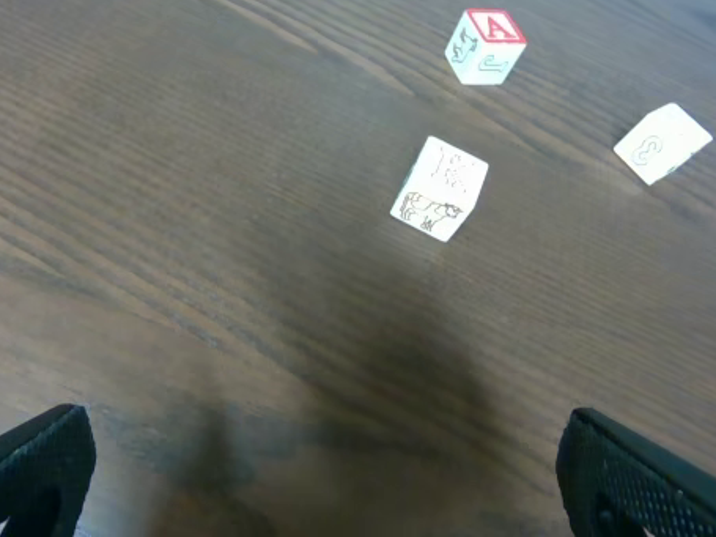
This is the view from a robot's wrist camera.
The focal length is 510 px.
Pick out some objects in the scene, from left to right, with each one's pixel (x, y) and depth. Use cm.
- white toy block: [444, 185]; 22.0 cm
- white toy block: [485, 46]; 28.2 cm
- white toy block: [668, 136]; 28.0 cm

